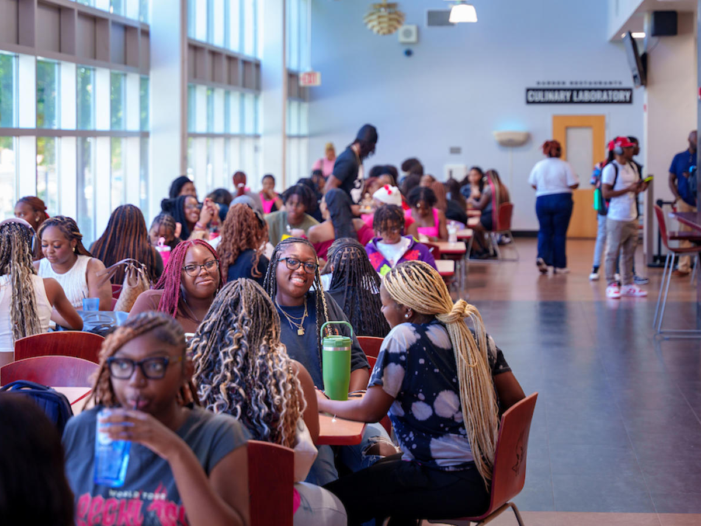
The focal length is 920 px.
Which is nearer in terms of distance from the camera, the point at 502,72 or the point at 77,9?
the point at 77,9

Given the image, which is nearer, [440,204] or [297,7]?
[440,204]

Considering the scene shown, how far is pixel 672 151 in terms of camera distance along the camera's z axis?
1318 centimetres

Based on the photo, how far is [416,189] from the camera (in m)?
9.71

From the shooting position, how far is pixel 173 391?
1.89 metres

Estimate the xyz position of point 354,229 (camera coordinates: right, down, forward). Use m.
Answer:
(0.03, -0.28, 7.78)

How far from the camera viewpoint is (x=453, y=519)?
2921mm

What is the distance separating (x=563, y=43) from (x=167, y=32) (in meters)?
9.88

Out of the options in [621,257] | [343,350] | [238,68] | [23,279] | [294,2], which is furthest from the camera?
[294,2]

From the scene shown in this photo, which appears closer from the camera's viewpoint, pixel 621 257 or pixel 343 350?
pixel 343 350

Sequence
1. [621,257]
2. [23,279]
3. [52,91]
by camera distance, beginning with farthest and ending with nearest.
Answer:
[621,257]
[52,91]
[23,279]

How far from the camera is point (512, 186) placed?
18009 mm

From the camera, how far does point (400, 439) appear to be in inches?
118

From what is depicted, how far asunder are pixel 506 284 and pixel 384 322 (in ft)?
23.3

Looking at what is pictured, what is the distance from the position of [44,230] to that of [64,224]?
0.38 feet

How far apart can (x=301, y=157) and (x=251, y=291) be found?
16.1m

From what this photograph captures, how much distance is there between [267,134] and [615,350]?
30.4 ft

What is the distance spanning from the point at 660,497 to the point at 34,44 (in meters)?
5.88

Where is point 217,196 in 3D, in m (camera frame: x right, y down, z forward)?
(-1.36, -0.68, 9.35)

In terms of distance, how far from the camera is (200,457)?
1888 millimetres

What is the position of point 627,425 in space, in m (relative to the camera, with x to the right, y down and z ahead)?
(1.58, 0.93, 5.30)

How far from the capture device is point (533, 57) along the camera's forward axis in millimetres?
17820

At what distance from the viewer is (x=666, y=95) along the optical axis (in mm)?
13260
